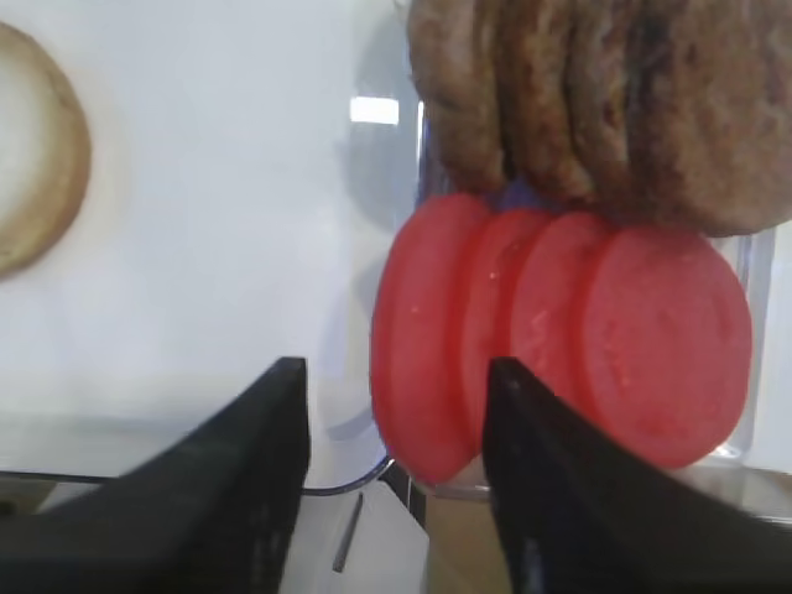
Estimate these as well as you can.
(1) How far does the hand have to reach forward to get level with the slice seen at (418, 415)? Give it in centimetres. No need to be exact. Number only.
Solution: 3
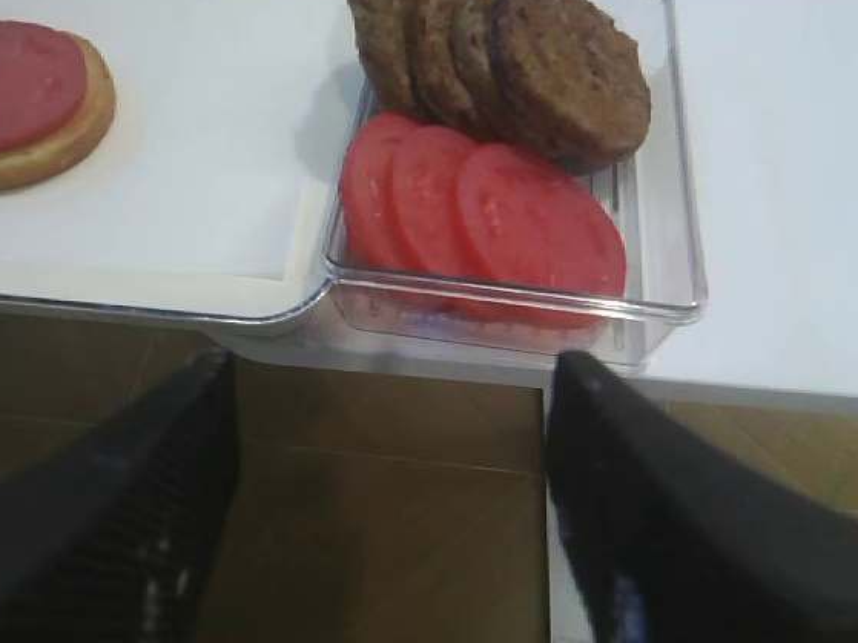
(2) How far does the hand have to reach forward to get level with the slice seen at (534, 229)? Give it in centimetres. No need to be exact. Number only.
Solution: 17
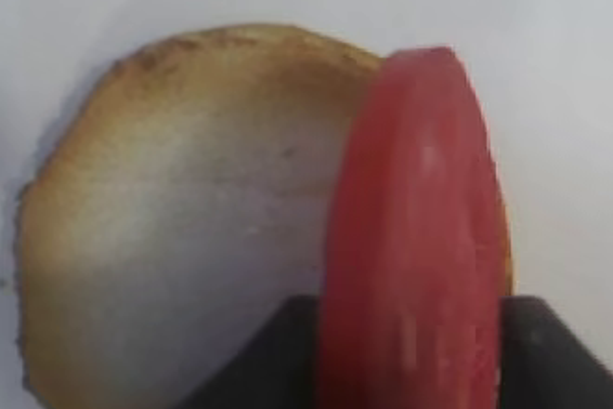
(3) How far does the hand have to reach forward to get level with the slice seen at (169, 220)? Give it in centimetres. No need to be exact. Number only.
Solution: 5
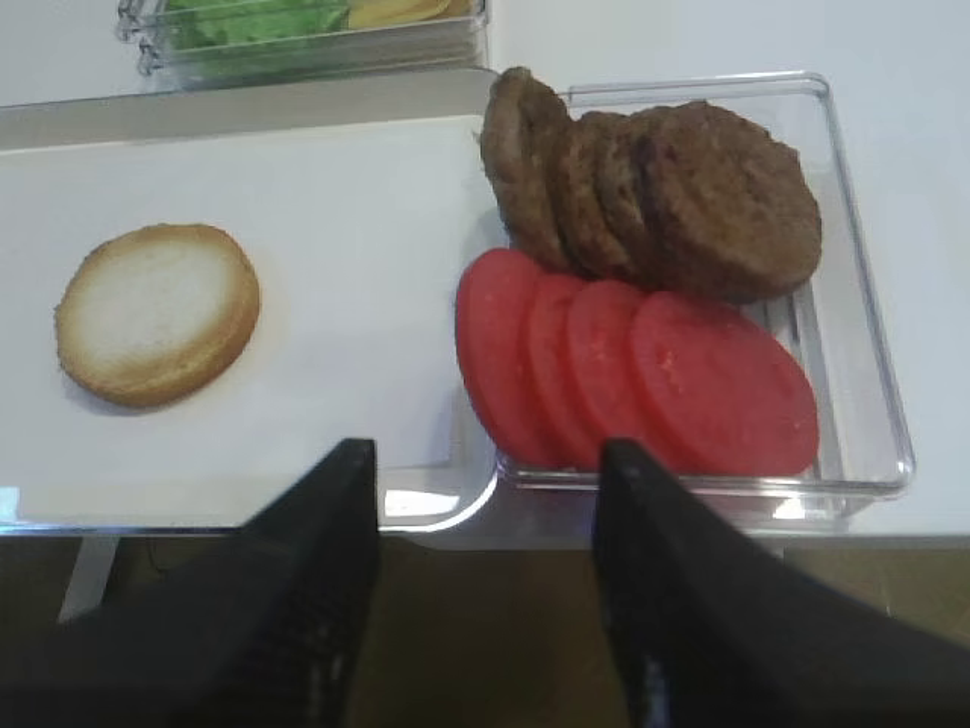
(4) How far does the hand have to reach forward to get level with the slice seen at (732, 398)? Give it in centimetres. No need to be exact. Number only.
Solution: 14
